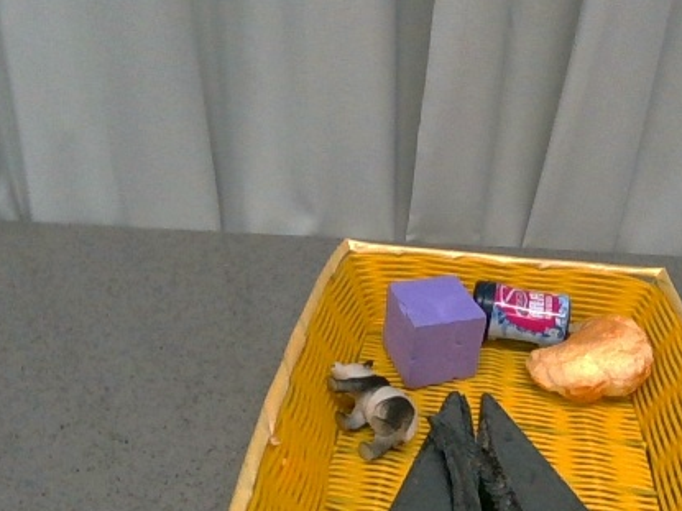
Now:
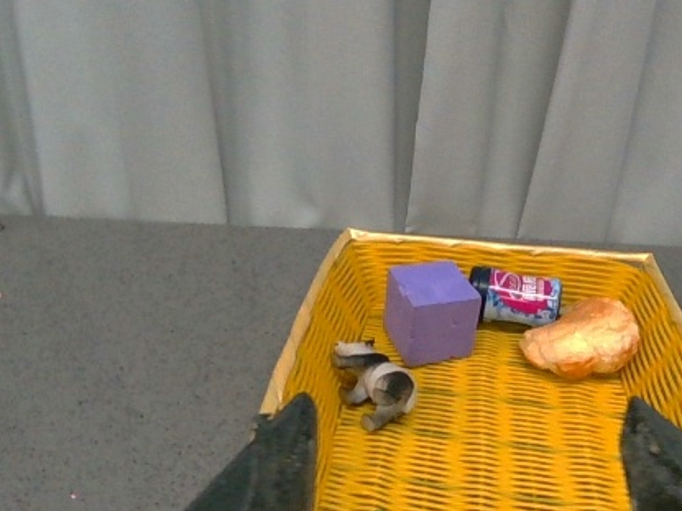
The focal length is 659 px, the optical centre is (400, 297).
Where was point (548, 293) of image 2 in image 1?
[556, 310]
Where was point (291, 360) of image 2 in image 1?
[284, 387]
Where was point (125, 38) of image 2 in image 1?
[113, 38]
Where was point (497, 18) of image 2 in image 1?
[503, 19]
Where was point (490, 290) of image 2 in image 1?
[495, 306]
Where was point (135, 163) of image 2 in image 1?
[125, 168]
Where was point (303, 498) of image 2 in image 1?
on the gripper
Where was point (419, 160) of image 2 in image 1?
[421, 166]
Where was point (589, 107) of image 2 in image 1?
[599, 113]
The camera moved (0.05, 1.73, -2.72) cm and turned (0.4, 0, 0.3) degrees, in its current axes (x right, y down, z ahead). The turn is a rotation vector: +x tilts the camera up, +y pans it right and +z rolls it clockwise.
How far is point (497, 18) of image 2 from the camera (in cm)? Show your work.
Match in image 1: (503, 19)
Lens distortion: small
Corrected for the turn = (503, 19) rotated by (-0.4, 0, -0.3) degrees = (501, 24)
Disparity in y = 24 - 18 = 6 px, too small to triangulate
Estimated depth ≈ 60.0 cm
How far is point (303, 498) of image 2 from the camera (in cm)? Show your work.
Match in image 1: it moves with the camera, so can't triangulate
Estimated depth ≈ 9.0 cm
